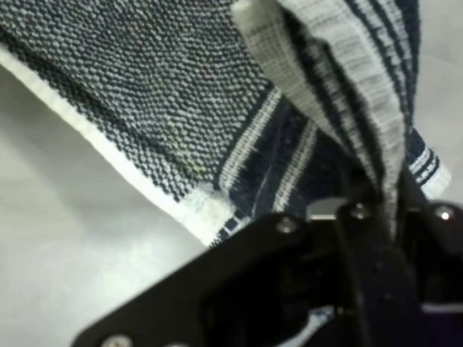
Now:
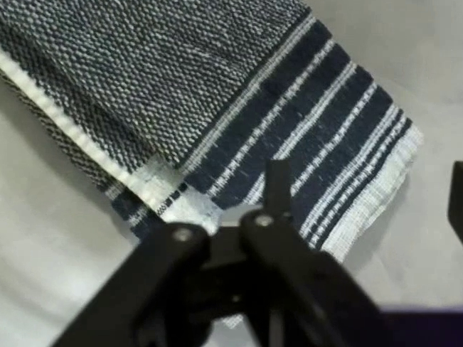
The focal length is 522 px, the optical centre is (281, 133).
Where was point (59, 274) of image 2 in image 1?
hidden
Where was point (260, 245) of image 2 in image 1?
on the gripper
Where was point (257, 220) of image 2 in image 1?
on the gripper
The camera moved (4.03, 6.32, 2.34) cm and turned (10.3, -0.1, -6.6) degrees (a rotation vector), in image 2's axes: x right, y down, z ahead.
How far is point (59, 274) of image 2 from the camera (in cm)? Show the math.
Match in image 1: hidden, so can't triangulate
Estimated depth ≈ 29.3 cm
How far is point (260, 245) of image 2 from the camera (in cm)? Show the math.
Match in image 1: it moves with the camera, so can't triangulate
Estimated depth ≈ 11.5 cm
